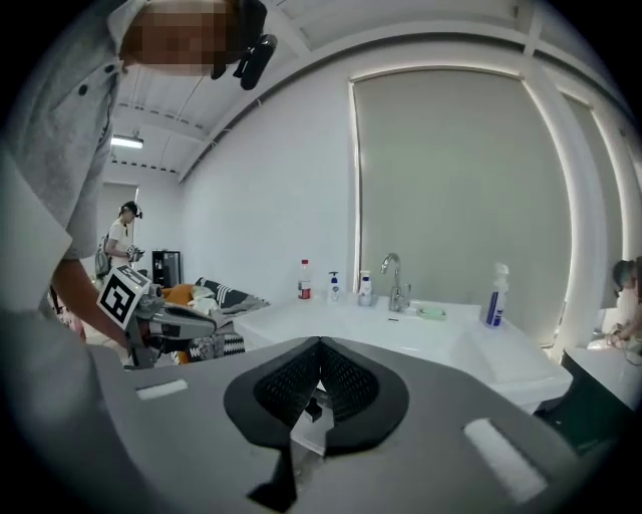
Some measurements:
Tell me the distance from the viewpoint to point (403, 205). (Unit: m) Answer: around 0.788 meters
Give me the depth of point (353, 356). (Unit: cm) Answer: around 7.6 centimeters
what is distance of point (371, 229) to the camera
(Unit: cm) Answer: around 89.4 centimeters
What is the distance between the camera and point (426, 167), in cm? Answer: around 69.8 centimeters
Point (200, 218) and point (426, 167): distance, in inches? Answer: around 104.5 inches
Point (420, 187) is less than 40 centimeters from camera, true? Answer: no
